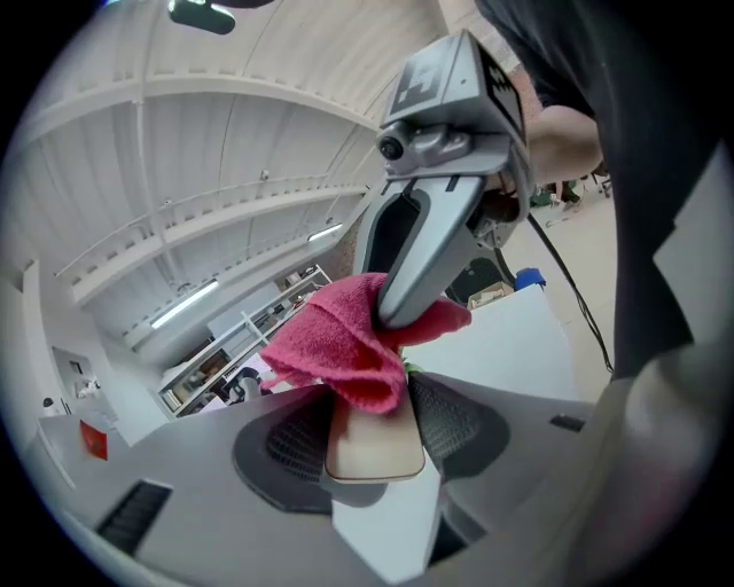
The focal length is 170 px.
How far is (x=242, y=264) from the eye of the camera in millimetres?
3060

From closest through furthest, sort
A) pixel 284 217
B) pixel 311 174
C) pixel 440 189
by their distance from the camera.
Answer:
1. pixel 440 189
2. pixel 311 174
3. pixel 284 217

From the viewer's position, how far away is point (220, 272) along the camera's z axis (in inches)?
104.76

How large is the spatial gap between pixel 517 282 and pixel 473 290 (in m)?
0.365

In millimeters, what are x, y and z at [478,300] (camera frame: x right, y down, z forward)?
(688, 66, 983)

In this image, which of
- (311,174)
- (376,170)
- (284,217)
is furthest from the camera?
(376,170)

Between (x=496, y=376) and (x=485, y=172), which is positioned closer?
(x=485, y=172)

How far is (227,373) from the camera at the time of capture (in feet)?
6.534

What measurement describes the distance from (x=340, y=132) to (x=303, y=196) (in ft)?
3.891

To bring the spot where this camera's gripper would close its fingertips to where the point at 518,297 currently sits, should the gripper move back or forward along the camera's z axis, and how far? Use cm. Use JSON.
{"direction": "forward", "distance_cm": 36.1}

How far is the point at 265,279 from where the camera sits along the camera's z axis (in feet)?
11.839

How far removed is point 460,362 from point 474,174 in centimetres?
51.9

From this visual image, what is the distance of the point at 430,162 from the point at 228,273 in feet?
12.804

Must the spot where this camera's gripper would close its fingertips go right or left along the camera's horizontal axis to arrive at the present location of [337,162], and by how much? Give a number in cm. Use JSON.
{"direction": "left", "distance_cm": 57.2}

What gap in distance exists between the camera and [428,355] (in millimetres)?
597

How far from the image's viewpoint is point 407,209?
0.129 m

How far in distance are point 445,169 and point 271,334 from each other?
132.14 inches

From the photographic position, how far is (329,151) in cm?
226.8

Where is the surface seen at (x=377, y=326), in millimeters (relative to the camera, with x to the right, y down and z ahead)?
(6, 24, 113)

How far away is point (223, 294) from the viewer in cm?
289.6

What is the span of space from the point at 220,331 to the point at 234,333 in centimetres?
155.0

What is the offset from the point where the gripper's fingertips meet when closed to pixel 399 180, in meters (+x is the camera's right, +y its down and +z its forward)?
(0.016, -0.143, 0.015)

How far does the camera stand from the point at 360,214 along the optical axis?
4826 mm

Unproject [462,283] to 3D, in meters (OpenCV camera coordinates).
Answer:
(0.611, -0.044, 1.053)

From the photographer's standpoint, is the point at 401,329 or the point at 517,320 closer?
the point at 401,329

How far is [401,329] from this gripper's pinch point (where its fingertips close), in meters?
0.031
